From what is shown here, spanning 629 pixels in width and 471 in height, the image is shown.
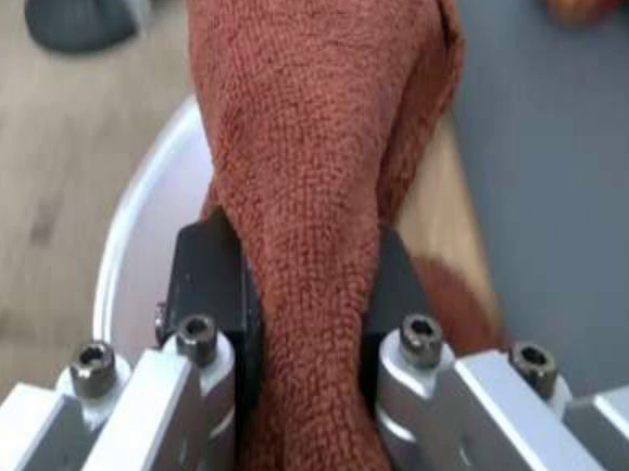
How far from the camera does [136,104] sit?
1.156 metres

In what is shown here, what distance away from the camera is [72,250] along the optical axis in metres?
0.965

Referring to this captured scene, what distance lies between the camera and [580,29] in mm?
180

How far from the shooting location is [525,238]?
14.1cm

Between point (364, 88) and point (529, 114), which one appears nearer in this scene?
point (364, 88)

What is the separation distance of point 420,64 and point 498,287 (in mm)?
46

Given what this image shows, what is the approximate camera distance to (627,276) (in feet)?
0.452

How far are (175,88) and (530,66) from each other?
110.8cm

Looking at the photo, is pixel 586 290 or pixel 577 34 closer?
pixel 586 290

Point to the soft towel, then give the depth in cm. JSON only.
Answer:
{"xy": [303, 89], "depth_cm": 11.3}

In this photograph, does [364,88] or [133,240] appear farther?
[133,240]

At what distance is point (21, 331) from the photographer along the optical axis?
0.874 m

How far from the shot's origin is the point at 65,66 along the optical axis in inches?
48.00

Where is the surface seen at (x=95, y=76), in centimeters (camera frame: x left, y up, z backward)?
(52.9, 28.8, -120.4)

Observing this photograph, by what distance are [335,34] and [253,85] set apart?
0.071ft

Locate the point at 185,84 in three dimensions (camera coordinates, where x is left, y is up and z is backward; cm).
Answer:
(30.1, 26.4, -119.4)

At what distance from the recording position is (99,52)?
1.246 metres
